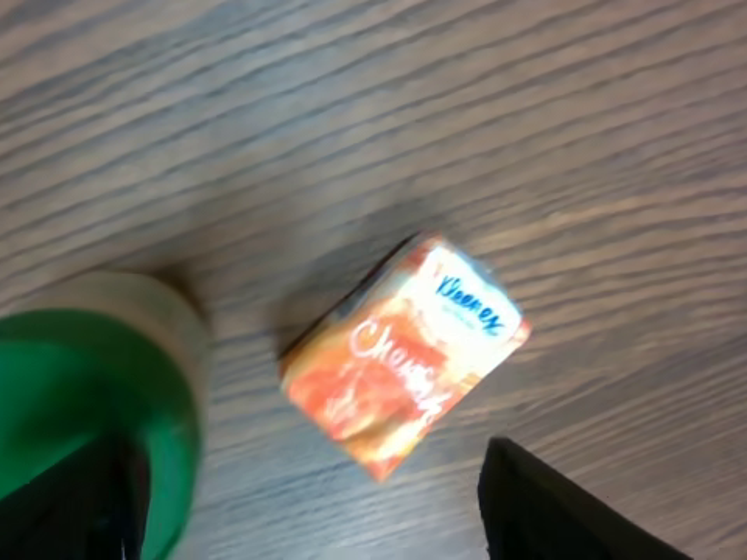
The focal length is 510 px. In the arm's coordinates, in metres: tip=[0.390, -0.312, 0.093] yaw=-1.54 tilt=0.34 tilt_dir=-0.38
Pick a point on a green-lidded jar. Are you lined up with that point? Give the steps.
Green-lidded jar: pixel (84, 367)
Where the gripper would land: (271, 334)
Offset right in the image ≈ -0.043 m
Offset up in the image ≈ 0.015 m, after correcting for the viewing angle (in raw pixels, the point is below the landing spot)
Image right, in the arm's axes = (cos(yaw), sin(yaw)) = (cos(-1.54), sin(-1.54)) = (0.031, -1.000)
Image up, in the arm's axes = (-sin(yaw), cos(yaw)) = (1.000, 0.031)
Move = offset right × image right + offset up × image up = -0.043 × (0.031, -1.000) + 0.015 × (1.000, 0.031) = (0.014, 0.043) m
Target = tip + move = (0.390, -0.312) + (0.014, 0.043) = (0.404, -0.269) m
Length of the move = √(0.014² + 0.043²) = 0.045 m
Lined up (within 0.02 m)? 0.045 ≥ 0.02, so no
